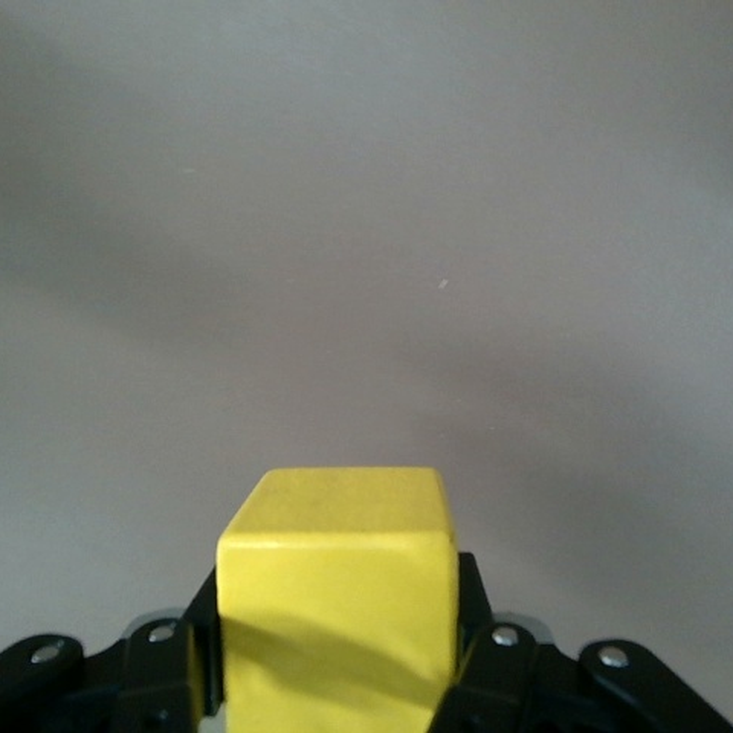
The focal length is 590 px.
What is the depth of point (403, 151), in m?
0.348
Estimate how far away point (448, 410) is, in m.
0.395
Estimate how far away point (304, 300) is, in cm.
38.1
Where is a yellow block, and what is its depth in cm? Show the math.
Pixel: (338, 576)
Opposite edges: (219, 600), (457, 600)
Size in pixels = 457 - 219 = 238 px
True size ≈ 5.0 cm
Depth = focal length · true size / size in pixels = 590 · 5.0 / 238 = 12.4 cm
